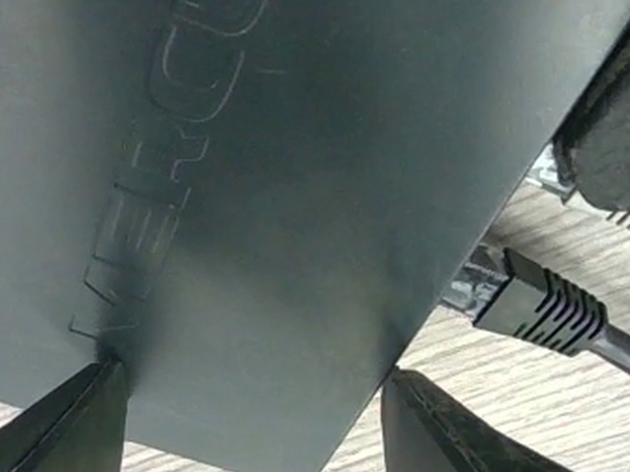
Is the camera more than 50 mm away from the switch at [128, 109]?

yes

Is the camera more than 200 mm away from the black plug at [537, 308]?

no

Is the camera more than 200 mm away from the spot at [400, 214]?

no

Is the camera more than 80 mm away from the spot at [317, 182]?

yes

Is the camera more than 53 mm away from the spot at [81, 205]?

yes

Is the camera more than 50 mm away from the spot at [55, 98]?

yes

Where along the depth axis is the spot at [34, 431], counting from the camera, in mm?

roughly 102 mm

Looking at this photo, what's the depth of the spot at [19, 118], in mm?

roughly 115 mm

